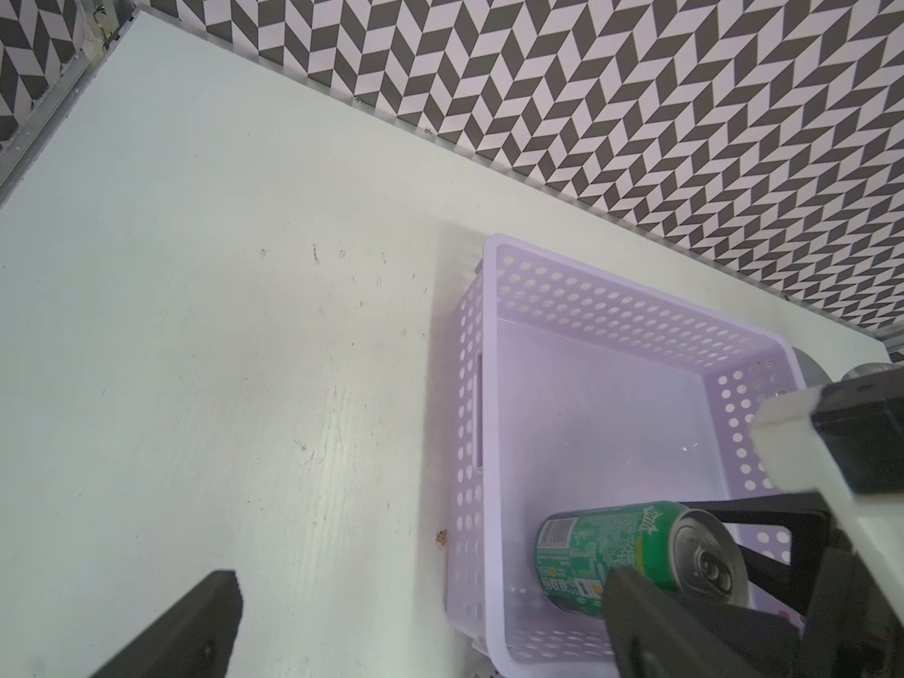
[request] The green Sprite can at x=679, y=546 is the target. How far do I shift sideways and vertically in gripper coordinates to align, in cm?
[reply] Right: 14.7 centimeters, down: 8.6 centimeters.
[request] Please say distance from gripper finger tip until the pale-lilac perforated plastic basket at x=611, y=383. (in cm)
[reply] About 35.7 centimeters.
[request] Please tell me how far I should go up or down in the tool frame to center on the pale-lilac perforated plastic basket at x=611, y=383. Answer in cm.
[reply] Down: 10.5 centimeters.
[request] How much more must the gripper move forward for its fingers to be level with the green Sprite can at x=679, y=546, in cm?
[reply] About 7.6 centimeters.
